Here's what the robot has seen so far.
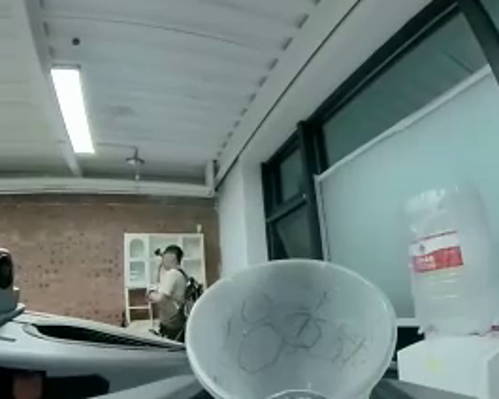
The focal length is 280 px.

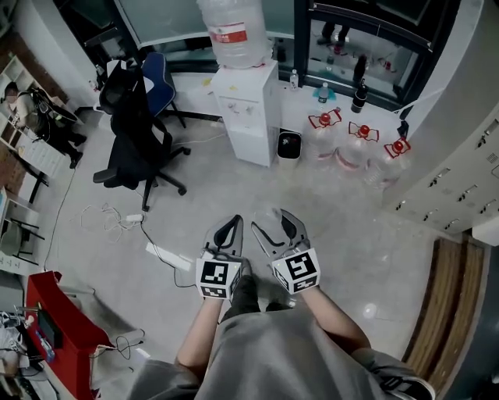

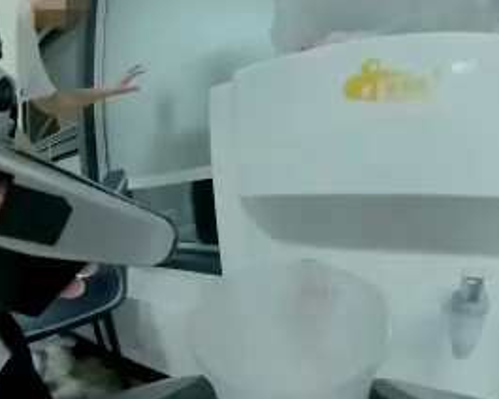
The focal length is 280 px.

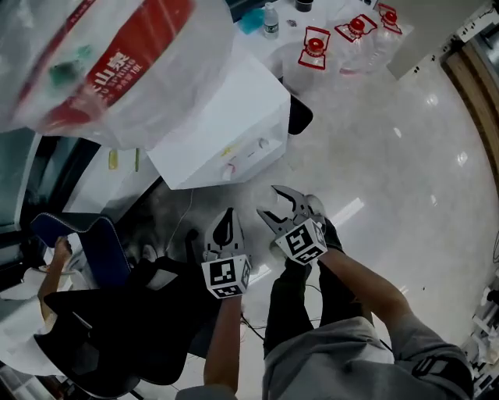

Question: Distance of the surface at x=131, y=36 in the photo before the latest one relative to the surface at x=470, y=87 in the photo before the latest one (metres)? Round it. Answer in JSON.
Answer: {"value_m": 1.6}

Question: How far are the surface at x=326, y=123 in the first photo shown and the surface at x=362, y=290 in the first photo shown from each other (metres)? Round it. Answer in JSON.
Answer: {"value_m": 2.6}

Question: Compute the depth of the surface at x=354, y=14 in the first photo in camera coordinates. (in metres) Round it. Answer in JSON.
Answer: {"value_m": 1.6}

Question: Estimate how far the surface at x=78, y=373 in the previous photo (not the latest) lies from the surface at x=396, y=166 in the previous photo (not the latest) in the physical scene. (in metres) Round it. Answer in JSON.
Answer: {"value_m": 1.5}

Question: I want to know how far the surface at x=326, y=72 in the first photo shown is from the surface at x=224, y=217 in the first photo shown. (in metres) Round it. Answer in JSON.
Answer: {"value_m": 2.3}

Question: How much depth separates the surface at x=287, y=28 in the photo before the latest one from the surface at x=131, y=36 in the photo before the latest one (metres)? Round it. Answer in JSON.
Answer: {"value_m": 1.0}

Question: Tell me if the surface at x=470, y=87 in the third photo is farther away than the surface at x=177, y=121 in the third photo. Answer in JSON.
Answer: {"value": false}

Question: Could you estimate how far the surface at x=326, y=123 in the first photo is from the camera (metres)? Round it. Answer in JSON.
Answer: {"value_m": 2.5}

